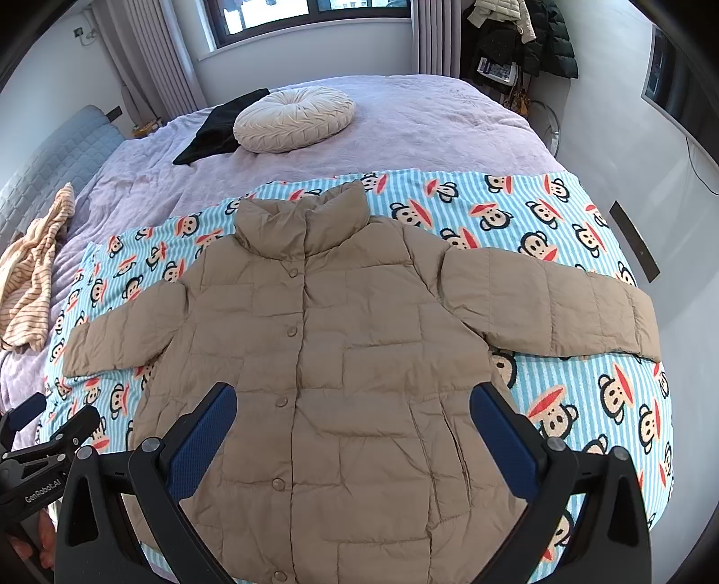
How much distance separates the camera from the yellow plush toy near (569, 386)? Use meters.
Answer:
There isn't a yellow plush toy in this view.
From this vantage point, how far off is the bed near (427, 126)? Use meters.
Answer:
0.652 m
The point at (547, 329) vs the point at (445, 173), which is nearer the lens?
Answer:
The point at (547, 329)
